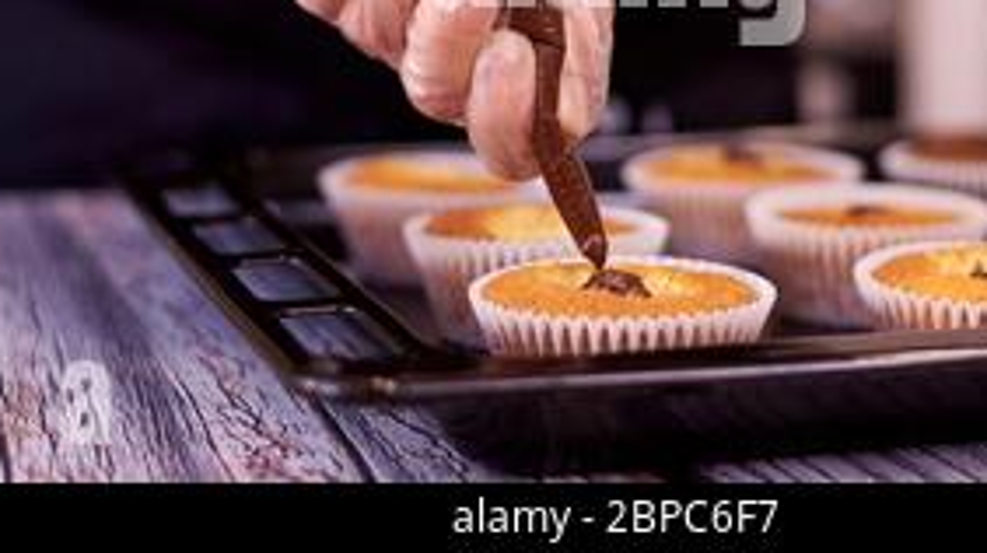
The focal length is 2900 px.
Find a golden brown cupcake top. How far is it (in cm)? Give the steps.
Pixel: (617, 306)
Endpoints: (481, 292), (754, 292)
Size in the image = 754 - 481 = 273 px
Real size: about 6.5 cm
Depth = focal length * real size / size in the image = 2900 * 6.5 / 273 = 69.0 cm
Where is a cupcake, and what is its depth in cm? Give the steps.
Pixel: (617, 306)
Endpoints: (474, 309), (775, 302)
Size in the image = sqrt((775 - 474)^2 + (309 - 302)^2) = 301 px
Real size: about 7.1 cm
Depth = focal length * real size / size in the image = 2900 * 7.1 / 301 = 68.4 cm
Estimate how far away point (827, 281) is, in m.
0.772
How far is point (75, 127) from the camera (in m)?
0.929
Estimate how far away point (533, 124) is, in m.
0.665
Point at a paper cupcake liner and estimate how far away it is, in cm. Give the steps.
Pixel: (621, 330)
Endpoints: (484, 334), (768, 313)
Size in the image = sqrt((768 - 484)^2 + (334 - 313)^2) = 285 px
Real size: about 6.6 cm
Depth = focal length * real size / size in the image = 2900 * 6.6 / 285 = 67.2 cm
